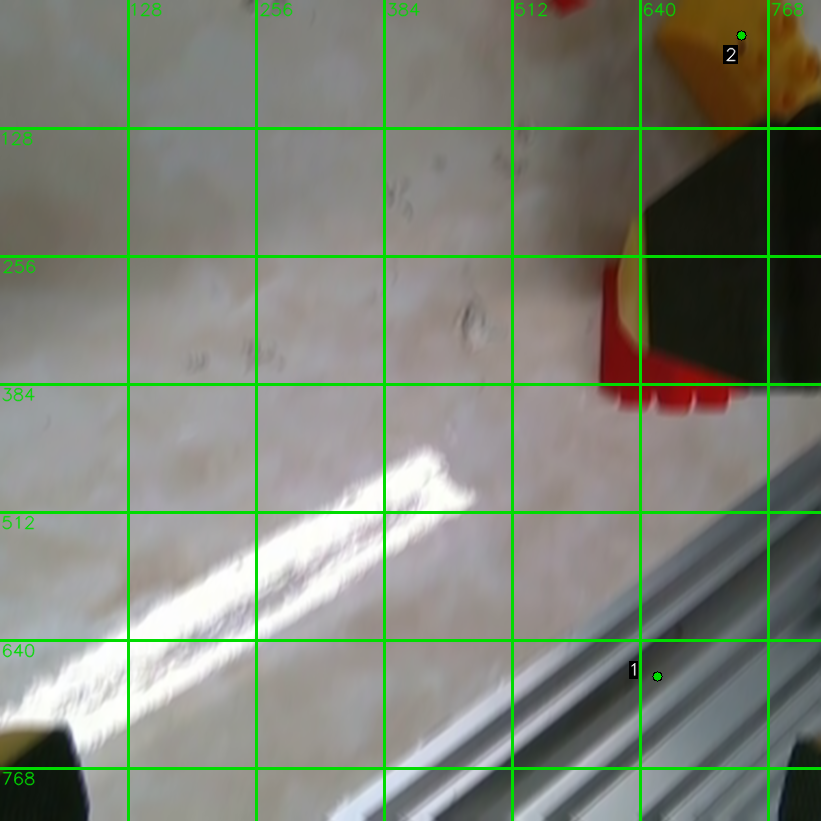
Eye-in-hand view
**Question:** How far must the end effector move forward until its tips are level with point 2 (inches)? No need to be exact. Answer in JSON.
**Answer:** {"answer_in": 8}

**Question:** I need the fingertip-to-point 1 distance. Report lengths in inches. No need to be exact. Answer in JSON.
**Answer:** {"answer_in": 9}

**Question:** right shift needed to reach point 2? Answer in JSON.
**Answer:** {"answer": true}

